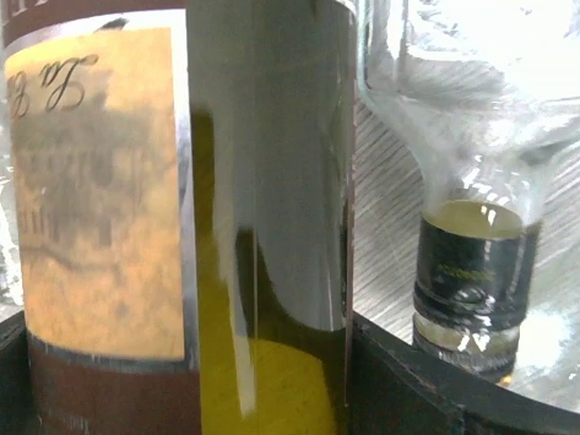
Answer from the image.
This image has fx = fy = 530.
Q1. Point (109, 321) or point (492, 199): which one is farther away from the camera?
A1. point (492, 199)

Q2. Not the pixel distance, the real one: how far is point (292, 119) from the bottle at (103, 199) in cm?
A2. approximately 4.0 centimeters

Q3. What's nearer the camera in this picture, the bottle at (103, 199) or point (576, 50)?
A3. the bottle at (103, 199)

Q4. What's the distance to point (292, 119) from the camera position in cm?
A4. approximately 10.7 centimeters

Q5. What distance separates point (112, 120) from point (109, 321) in cm?
A5. approximately 3.8 centimeters

Q6. Estimate the true distance between point (193, 204) and point (492, 199). I need it in cm.
A6. approximately 8.0 centimeters

Q7. Please report the distance between the lens and point (112, 120). I need it in cm.
A7. approximately 9.7 centimeters

